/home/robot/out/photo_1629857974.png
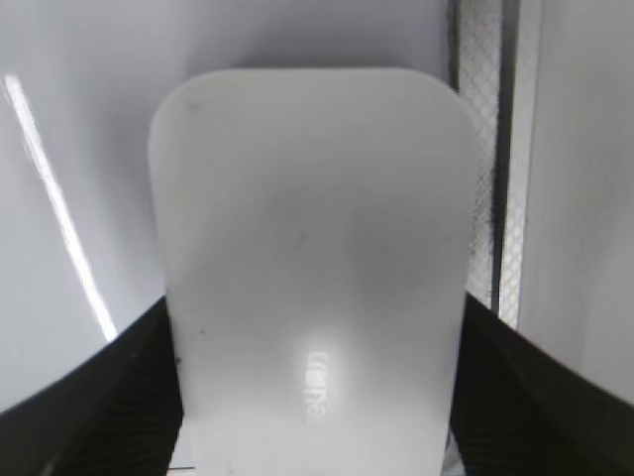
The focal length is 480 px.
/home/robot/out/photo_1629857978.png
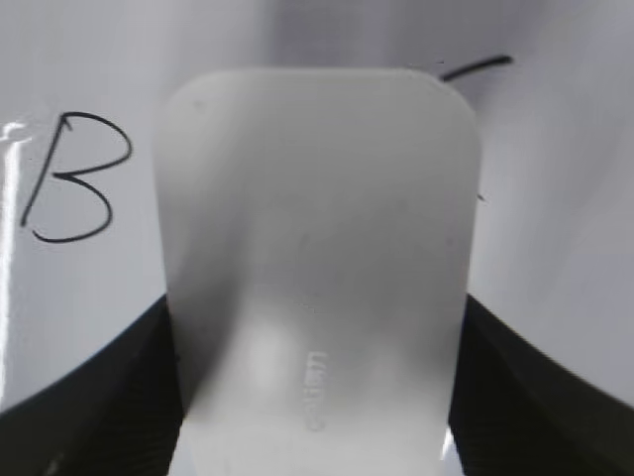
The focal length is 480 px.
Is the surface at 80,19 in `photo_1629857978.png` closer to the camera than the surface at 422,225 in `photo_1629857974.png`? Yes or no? no
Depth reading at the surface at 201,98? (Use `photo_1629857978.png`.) 9 cm
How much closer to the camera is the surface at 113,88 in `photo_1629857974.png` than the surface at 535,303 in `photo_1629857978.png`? 8 cm
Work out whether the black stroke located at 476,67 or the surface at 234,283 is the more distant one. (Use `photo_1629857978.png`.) the black stroke located at 476,67
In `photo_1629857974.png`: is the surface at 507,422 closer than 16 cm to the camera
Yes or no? yes
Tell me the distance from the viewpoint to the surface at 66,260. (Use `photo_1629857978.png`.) 20 cm
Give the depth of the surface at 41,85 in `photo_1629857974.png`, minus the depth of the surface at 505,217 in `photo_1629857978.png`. -7 cm
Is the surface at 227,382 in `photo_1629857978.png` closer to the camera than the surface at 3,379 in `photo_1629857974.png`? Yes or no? yes
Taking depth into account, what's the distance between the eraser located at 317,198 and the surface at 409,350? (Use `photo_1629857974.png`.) 4 cm
